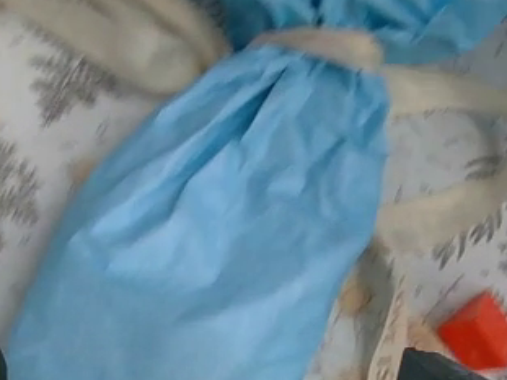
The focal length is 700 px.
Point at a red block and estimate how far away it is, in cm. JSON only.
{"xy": [478, 333], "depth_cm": 30.9}
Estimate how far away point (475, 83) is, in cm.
35.5
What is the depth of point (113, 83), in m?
0.322
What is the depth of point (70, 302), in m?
0.252
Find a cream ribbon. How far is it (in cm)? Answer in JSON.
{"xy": [137, 28], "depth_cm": 32.3}
